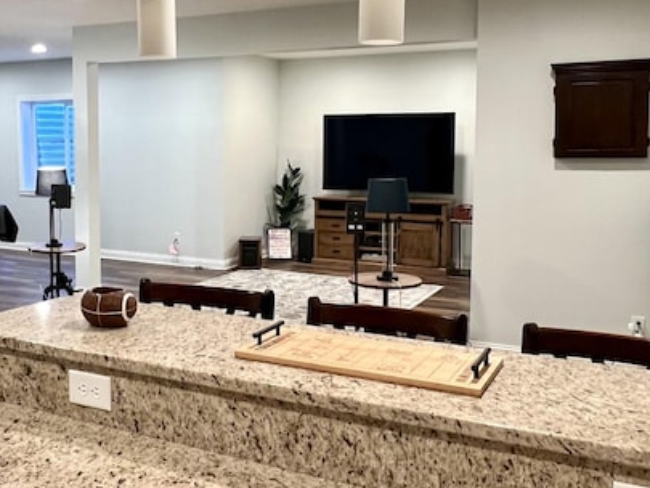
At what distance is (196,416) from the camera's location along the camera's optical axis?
1475 mm

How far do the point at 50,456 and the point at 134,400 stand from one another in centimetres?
20

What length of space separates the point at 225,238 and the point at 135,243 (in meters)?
1.31

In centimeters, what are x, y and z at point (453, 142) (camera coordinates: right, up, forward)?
(147, 118, 828)

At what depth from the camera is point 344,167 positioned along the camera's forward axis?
8.80 metres

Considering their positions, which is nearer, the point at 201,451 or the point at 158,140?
the point at 201,451

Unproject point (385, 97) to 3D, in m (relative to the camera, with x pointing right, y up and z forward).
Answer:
(0.74, 1.81, 8.71)

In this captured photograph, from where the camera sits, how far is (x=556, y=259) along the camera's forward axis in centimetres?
486

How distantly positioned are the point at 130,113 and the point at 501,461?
312 inches

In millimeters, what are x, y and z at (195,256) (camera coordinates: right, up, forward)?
(-1559, -144, 8372)

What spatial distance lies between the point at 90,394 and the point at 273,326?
449 millimetres

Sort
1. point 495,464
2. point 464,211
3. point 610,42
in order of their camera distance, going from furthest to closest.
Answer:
point 464,211 > point 610,42 > point 495,464

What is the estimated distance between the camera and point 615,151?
4.61 metres

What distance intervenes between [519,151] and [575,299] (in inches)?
40.6

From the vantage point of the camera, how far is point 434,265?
832cm

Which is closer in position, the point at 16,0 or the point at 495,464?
the point at 495,464

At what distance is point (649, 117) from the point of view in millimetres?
4561

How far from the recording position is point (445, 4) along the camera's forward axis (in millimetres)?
5014

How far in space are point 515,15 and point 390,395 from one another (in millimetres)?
4002

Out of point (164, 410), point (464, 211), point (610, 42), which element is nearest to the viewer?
point (164, 410)

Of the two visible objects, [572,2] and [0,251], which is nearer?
[572,2]

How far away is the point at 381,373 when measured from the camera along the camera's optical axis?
1.44 meters

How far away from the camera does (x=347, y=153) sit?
8756 mm
